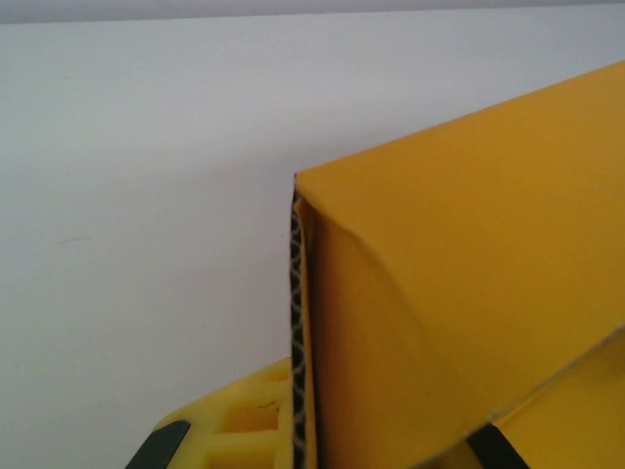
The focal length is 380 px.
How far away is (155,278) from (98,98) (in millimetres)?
178

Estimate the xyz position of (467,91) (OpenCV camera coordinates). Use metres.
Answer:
(0.162, -0.147, 0.391)

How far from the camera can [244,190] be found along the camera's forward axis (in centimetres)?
28.3

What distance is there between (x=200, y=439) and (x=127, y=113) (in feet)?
1.018

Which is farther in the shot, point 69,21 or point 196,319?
point 69,21

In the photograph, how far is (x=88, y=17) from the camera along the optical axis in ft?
1.221

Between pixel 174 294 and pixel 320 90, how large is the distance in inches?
9.13

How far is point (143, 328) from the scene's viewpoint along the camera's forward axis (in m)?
0.220

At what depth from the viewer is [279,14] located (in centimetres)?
42.1

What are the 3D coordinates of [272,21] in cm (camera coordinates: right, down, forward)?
(-3.9, -22.9, 41.1)

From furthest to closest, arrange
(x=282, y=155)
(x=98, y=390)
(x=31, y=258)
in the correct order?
(x=282, y=155)
(x=31, y=258)
(x=98, y=390)

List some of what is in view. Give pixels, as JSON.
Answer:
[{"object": "box", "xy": [469, 254]}]

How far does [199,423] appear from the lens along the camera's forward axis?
0.063 m

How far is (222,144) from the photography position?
305mm

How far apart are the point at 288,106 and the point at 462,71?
205 mm

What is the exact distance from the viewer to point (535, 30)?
1.588 ft

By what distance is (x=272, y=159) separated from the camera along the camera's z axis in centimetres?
30.3

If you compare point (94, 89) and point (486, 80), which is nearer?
point (94, 89)
